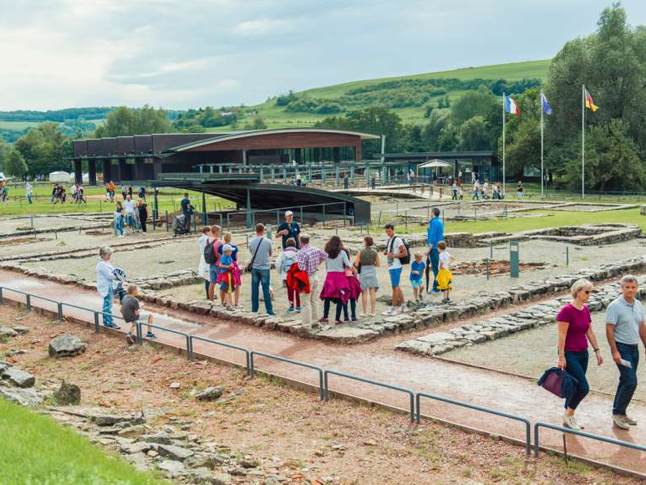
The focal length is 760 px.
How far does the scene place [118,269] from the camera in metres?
17.4

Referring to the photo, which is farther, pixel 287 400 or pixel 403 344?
pixel 403 344

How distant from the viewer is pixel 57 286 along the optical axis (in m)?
22.8

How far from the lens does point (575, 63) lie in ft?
223

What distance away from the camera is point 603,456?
29.5 ft

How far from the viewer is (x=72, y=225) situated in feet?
137

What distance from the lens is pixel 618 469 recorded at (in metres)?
8.54

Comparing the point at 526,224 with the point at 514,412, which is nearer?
the point at 514,412

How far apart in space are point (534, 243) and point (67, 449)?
981 inches

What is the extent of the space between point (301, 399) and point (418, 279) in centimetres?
671

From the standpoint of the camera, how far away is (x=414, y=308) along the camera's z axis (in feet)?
57.8

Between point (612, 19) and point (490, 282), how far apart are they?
54495 mm

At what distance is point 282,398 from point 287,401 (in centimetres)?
17

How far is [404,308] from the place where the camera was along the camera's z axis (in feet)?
56.8

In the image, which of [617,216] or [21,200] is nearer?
[617,216]

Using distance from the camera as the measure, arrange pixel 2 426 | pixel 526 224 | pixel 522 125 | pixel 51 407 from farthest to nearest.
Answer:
pixel 522 125
pixel 526 224
pixel 51 407
pixel 2 426

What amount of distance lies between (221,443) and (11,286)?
15321 mm

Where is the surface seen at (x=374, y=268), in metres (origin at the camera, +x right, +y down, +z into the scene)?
(1.15, 0.56, 16.83)

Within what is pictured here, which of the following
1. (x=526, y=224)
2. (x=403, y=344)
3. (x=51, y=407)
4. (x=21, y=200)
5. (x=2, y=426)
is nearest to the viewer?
(x=2, y=426)

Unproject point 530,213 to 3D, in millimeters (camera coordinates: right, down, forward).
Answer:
(12456, -1733, 45710)

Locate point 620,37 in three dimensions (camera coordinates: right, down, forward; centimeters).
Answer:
(2635, -1817, 6734)

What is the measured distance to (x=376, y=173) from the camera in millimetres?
76614

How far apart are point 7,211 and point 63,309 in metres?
36.9
